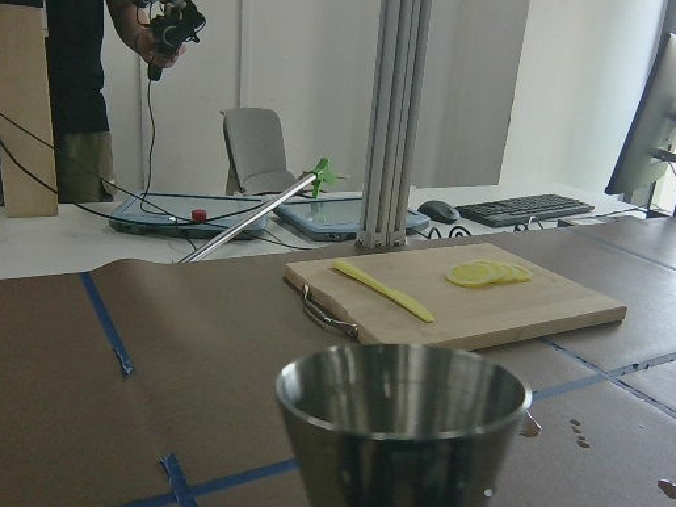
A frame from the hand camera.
Report the depth value at the spot at pixel 141,44. (in inches) Number only.
57.3
Estimate how far from the lens the spot at pixel 561,22 is. (in inches) Number only.
103.1
The spot at pixel 643,109 vs the spot at pixel 145,265: how much deeper into the scene is the first (inches)? Number only.
17.5
What depth does the camera see the spot at pixel 292,37 at (inches)? Number only.
107.9
Distance between the spot at pixel 561,22 and the spot at pixel 643,109 please
(in inches) Number only.
65.2
what depth is the spot at pixel 173,382 at
(in inches) Number only.
19.6
Estimate how far from the lens the spot at pixel 629,283 is. (in inches) Number only.
32.7
Let me check the distance from the spot at pixel 145,265 to the spot at pixel 629,283. (in inches) Number only.
25.0
